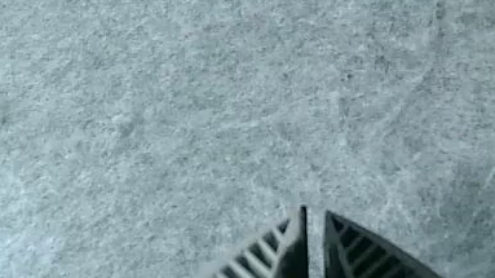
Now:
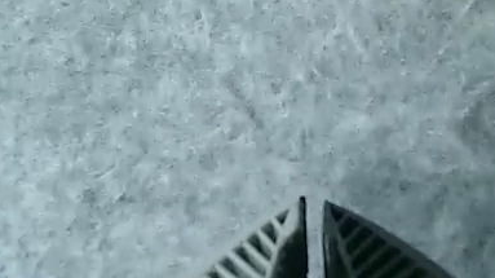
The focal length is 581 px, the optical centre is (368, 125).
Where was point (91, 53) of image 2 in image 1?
[198, 246]
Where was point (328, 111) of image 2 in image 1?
hidden
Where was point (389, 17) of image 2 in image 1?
[429, 190]
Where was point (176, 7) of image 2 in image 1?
[261, 200]
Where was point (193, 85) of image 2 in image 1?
hidden
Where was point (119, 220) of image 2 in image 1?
out of view
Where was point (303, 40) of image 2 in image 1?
[362, 216]
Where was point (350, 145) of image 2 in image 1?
out of view
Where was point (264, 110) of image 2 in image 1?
out of view
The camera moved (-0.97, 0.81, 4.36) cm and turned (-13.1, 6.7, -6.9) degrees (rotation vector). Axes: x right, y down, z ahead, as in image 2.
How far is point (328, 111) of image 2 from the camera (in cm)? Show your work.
Same point in image 1: hidden, so can't triangulate
Depth by eye ≈ 17.5 cm
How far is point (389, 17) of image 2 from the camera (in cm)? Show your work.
Same point in image 1: (429, 190)
Lens distortion: small
With the camera's turn undone = (429, 190) rotated by (13.1, -6.7, 6.9) degrees = (361, 59)
Parallax in y = 59 - 17 = 42 px
Pixels from centre = 59 - 125 = -66 px
Depth = (focal length × move down - pixels from centre × move ahead) / parallax = (581 × 0.81 - (-66) × 4.36) / 42 = (470.61 - (-287.76)) / 42 = 758.37 / 42 = 18.1 cm
